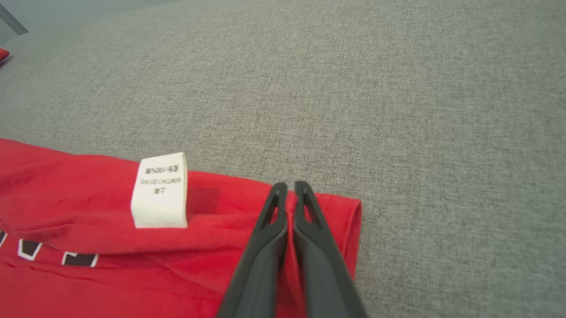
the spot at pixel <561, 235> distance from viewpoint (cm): 10.4
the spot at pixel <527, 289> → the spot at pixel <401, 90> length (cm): 11.5
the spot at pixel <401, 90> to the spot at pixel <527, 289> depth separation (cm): 6.3
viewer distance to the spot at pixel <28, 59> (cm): 32.6
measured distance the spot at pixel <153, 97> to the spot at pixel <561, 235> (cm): 25.7
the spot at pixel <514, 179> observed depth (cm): 12.0
